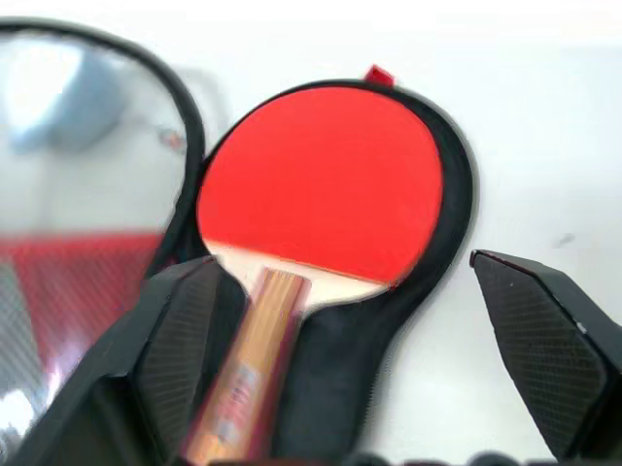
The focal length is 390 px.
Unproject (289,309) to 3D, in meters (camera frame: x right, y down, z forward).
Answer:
(-0.009, 0.043, 0.216)

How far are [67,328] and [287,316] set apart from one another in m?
0.123

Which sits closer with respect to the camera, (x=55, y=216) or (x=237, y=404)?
(x=237, y=404)

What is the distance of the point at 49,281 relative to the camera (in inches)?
8.39

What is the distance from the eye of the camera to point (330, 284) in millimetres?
223

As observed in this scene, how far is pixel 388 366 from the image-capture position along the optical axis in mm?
203

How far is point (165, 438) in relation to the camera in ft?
0.226

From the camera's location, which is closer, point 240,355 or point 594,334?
point 594,334

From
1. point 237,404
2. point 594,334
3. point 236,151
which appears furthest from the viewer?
point 236,151

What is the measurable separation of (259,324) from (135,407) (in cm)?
15.0

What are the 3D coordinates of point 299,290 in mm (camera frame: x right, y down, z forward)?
(-4, 33, 222)

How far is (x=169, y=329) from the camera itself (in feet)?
0.234

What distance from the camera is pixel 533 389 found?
7.8 centimetres

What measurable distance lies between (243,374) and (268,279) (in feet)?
0.180

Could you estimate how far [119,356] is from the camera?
0.061 m

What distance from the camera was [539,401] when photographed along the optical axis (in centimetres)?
7.5

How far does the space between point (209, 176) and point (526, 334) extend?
22.0 centimetres

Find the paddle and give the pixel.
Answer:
[321, 179]
